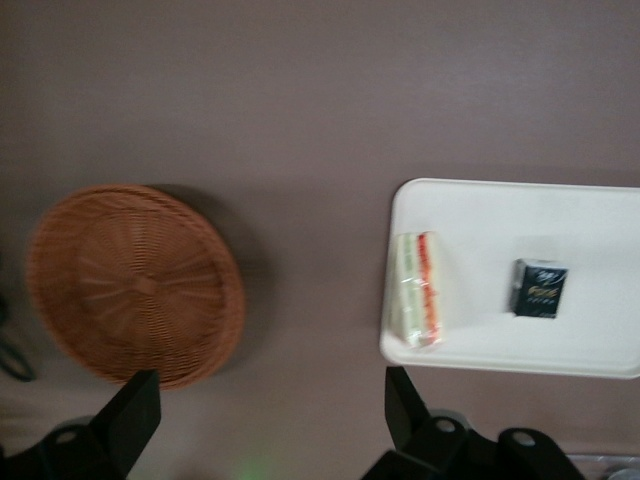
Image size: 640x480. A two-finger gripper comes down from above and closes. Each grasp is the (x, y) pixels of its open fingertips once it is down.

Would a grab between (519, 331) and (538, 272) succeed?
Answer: No

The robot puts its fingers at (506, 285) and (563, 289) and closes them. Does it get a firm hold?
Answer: Yes

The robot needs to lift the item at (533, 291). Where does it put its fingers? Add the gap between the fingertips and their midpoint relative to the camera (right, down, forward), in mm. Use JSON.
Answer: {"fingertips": [[502, 284], [568, 289]], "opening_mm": 86, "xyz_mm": [283, 56, 513]}

